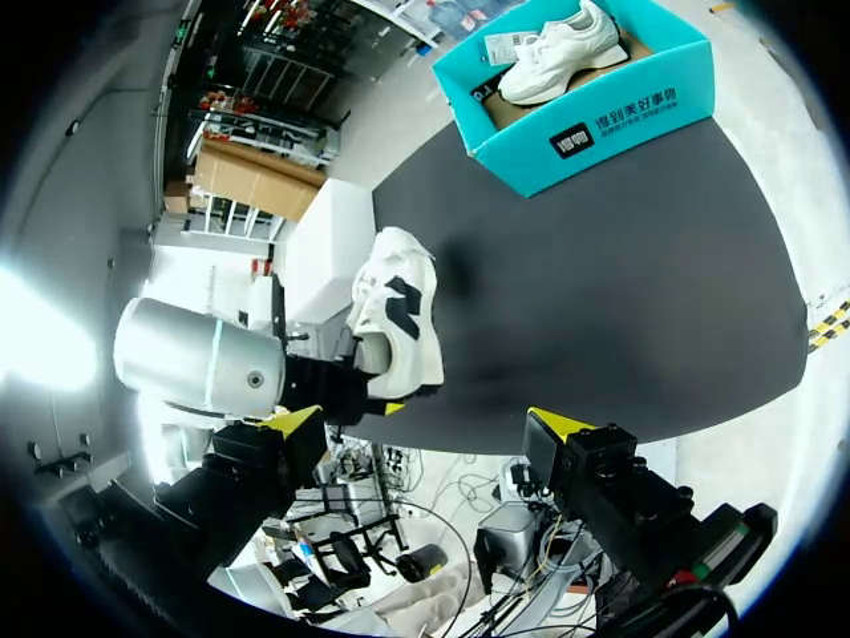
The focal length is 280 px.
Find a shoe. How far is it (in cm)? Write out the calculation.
Position in the image: (393, 289)
Edges: (348, 316), (432, 310)
Apparent span = √((432 - 348)² + (316 - 310)²) = 84 px
Physical span ≈ 13.0 cm
Distance = focal length × physical span / apparent span = 280 × 13.0 / 84 = 43.3 cm
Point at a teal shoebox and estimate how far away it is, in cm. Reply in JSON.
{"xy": [559, 136], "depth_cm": 27.9}
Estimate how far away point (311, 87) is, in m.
3.014
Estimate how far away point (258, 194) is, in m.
2.870
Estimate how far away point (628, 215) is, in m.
0.302
